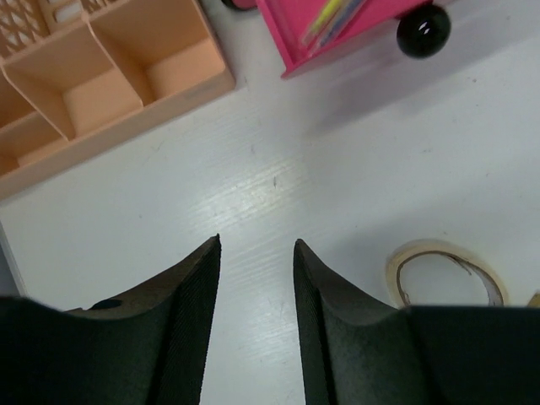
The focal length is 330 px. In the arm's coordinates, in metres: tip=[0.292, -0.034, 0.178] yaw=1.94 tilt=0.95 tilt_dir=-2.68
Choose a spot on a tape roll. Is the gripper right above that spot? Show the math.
Tape roll: at (415, 249)
Where the gripper would land: (288, 234)
Error right in the image ≈ 0.116 m
Error up in the image ≈ -0.013 m
Image right, in the arm's axes = (cos(yaw), sin(yaw)) = (cos(1.94), sin(1.94)) = (-0.361, 0.933)
Image up, in the arm's axes = (-sin(yaw), cos(yaw)) = (-0.933, -0.361)
Move = error right * image right + error up * image up = 0.116 * (-0.361, 0.933) + (-0.013) * (-0.933, -0.361) = (-0.030, 0.113) m
New position = tip + move = (0.292, -0.034) + (-0.030, 0.113) = (0.262, 0.079) m
Length of the move = sqrt((-0.030)^2 + 0.113^2) = 0.117 m
Lined up (within 0.02 m)? 0.117 >= 0.02, so no
